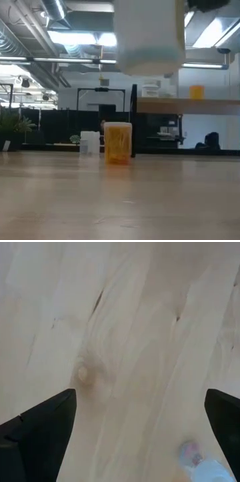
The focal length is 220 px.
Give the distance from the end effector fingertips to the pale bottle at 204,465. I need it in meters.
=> 0.128
